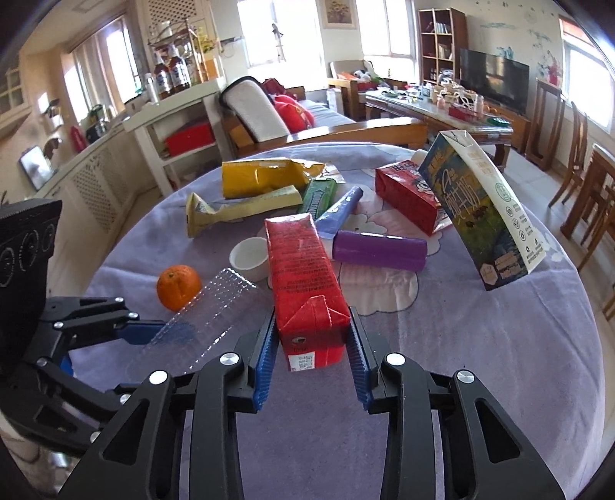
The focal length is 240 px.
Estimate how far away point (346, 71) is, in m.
2.585
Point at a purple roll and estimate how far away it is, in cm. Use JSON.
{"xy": [379, 250], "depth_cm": 18.2}
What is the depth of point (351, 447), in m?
0.108
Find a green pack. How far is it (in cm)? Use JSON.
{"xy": [319, 196], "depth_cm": 24.9}
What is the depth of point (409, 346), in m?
0.147
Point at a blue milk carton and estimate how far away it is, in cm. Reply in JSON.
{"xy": [484, 215], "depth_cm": 13.2}
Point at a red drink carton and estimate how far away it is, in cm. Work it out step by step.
Location: (304, 281)
Edges: (273, 295), (340, 287)
Size in the image = sqrt((340 - 273)^2 + (295 - 287)^2) = 67 px
Real size ≈ 3.2 cm
Distance from the camera = focal length * real size / size in the image = 240 * 3.2 / 67 = 11.5 cm
